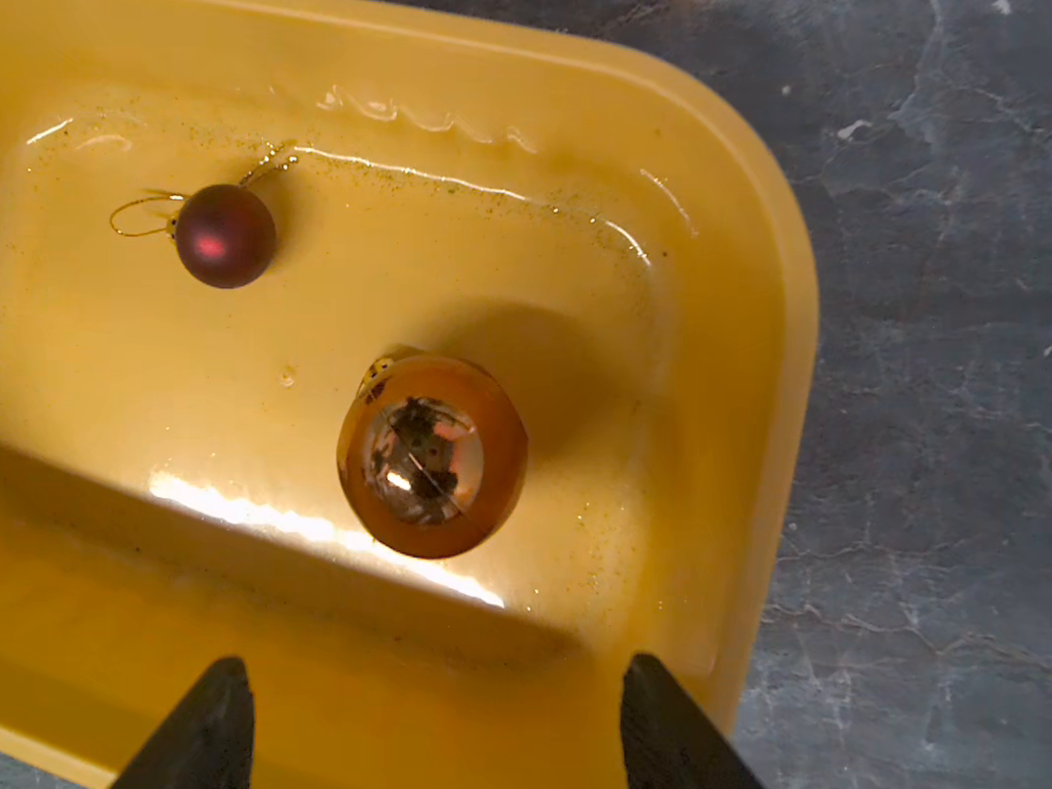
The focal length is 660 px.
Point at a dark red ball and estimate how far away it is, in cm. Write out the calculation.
Pixel: (224, 223)
Edges: (175, 236), (275, 236)
Size in pixels = 275 − 175 = 100 px
Real size ≈ 2.7 cm
Depth = focal length × real size / size in pixels = 660 × 2.7 / 100 = 17.8 cm
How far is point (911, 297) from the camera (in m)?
0.179
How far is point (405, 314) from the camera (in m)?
0.198
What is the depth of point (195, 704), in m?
0.085
